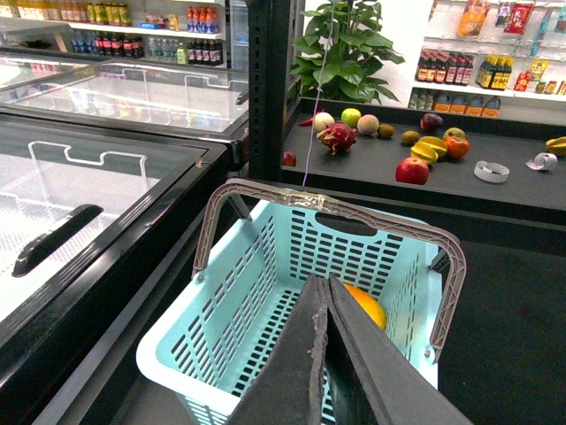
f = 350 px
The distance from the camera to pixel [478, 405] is 20.5 inches.
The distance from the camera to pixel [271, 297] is 26.3 inches.
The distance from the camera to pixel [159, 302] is 22.7 inches.
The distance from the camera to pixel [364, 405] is 2.4 inches.
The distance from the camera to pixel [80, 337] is 18.0 inches.
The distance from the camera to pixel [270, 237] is 25.0 inches.
